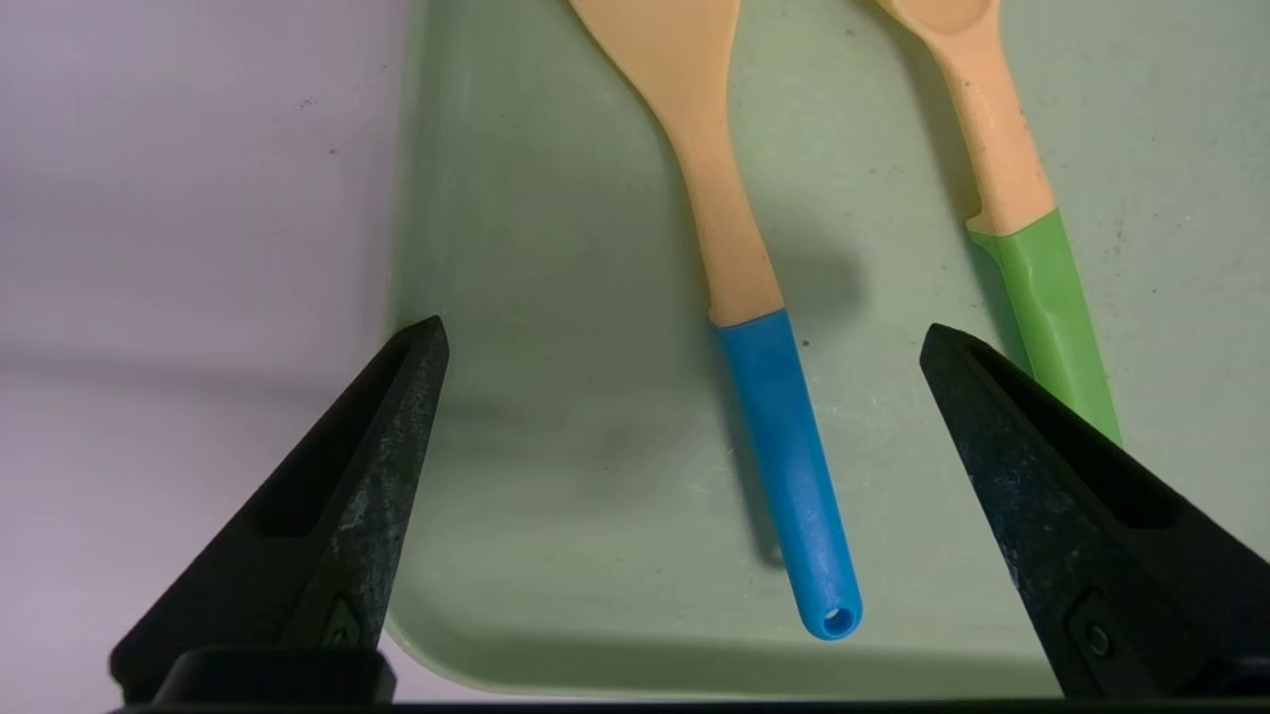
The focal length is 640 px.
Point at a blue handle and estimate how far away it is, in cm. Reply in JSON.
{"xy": [784, 465], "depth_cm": 13.3}
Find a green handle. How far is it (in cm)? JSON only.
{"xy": [1052, 307], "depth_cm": 13.7}
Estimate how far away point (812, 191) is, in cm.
13.6
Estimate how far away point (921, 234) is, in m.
0.142
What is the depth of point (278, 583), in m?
0.067
